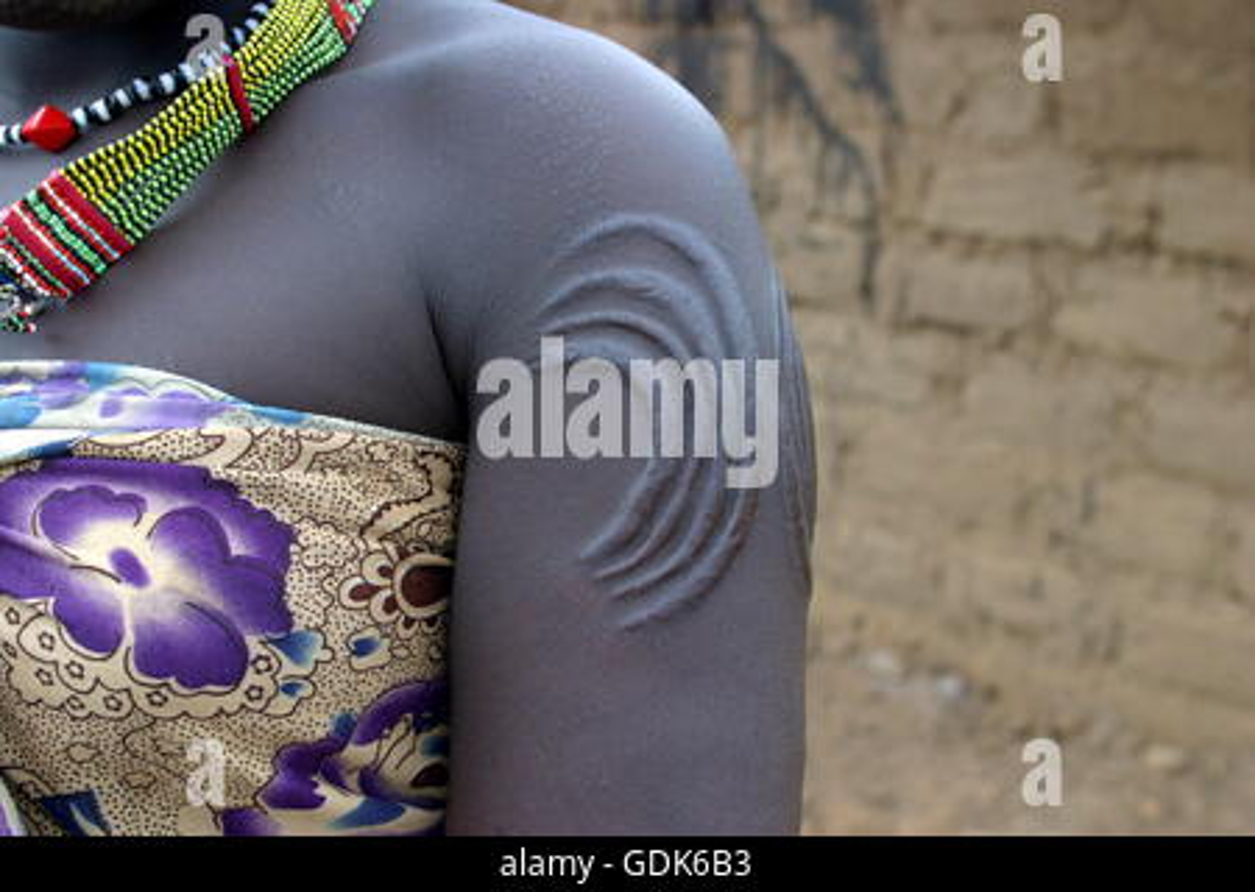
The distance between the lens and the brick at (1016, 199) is 2.9 m.
